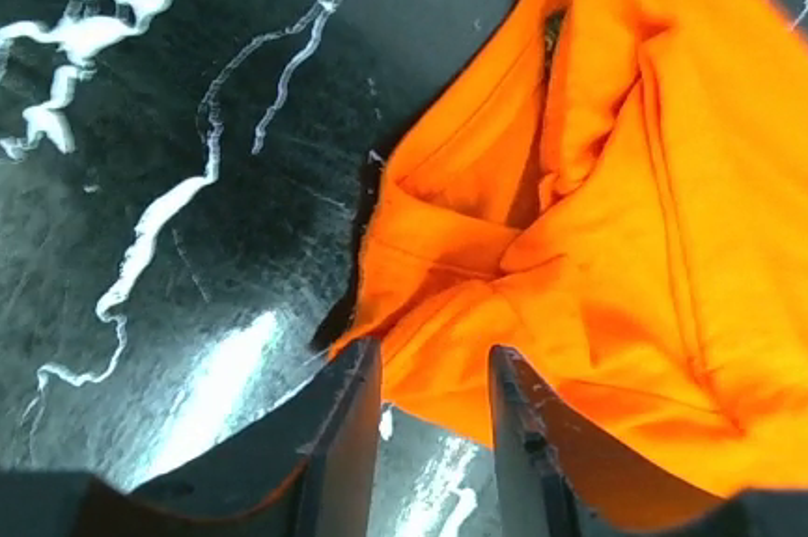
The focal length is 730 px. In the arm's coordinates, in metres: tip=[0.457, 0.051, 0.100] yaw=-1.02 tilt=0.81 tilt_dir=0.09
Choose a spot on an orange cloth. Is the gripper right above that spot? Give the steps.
Orange cloth: at (670, 217)
Going straight down, the gripper lands at: (315, 291)
Gap right in the picture ≈ 0.125 m
Gap up in the picture ≈ 0.023 m
Picture right, in the arm's axes = (cos(yaw), sin(yaw)) = (cos(-1.02), sin(-1.02)) = (0.523, -0.852)
Picture up, in the arm's axes = (-sin(yaw), cos(yaw)) = (0.852, 0.523)
Move = gap right × picture right + gap up × picture up = 0.125 × (0.523, -0.852) + 0.023 × (0.852, 0.523) = (0.085, -0.094) m
New position = tip + move = (0.457, 0.051) + (0.085, -0.094) = (0.542, -0.043) m
Length of the move = √(0.085² + (-0.094)²) = 0.127 m
Lined up (within 0.02 m)? 0.127 ≥ 0.02, so no
